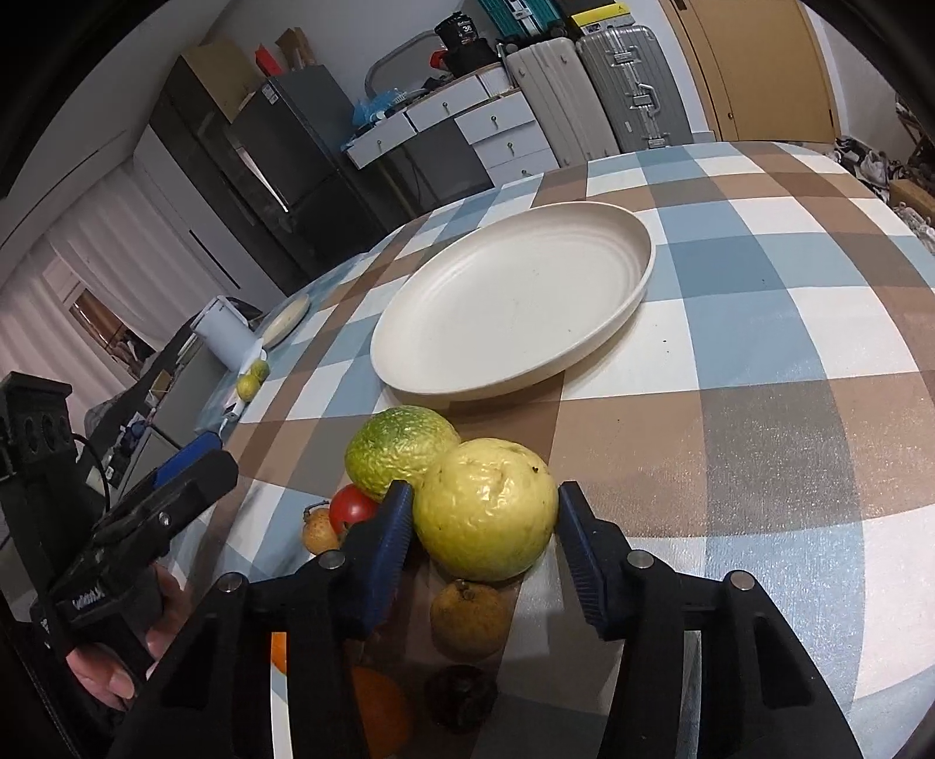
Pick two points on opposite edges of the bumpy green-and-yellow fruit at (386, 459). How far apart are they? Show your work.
Real size ≈ 4.6 cm
Opposite edges: (358, 488), (434, 411)
Apparent size = √((434 − 358)² + (488 − 411)²) = 108 px
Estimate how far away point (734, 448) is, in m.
0.112
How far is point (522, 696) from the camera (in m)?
0.092
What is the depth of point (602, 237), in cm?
22.5
